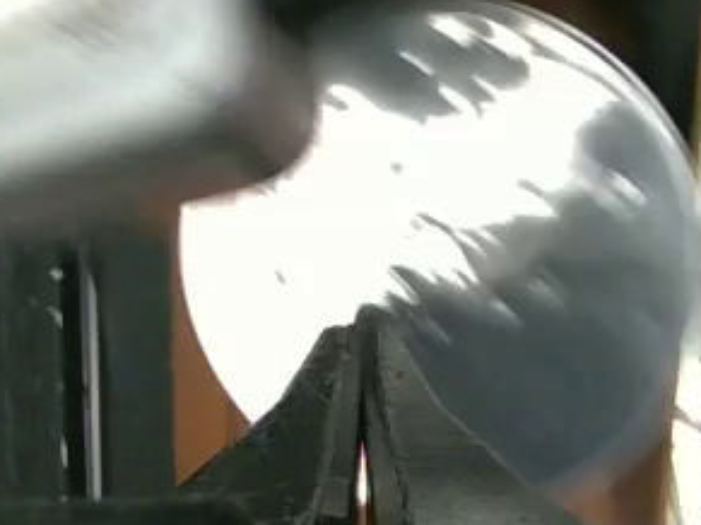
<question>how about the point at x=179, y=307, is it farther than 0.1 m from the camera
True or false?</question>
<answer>True.</answer>
